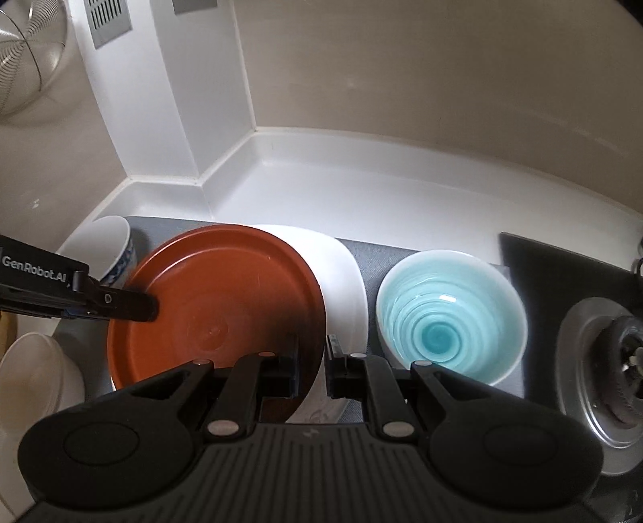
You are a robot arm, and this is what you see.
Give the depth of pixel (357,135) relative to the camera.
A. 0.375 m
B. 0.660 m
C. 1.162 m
A.
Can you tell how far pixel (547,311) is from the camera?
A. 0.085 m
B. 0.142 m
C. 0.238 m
C.
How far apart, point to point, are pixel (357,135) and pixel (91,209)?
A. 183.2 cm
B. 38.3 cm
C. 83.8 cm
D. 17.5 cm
B.
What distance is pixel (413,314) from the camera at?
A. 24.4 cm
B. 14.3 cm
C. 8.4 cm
A.
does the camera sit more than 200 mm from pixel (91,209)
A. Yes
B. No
A.
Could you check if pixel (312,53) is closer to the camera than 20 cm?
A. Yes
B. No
B.
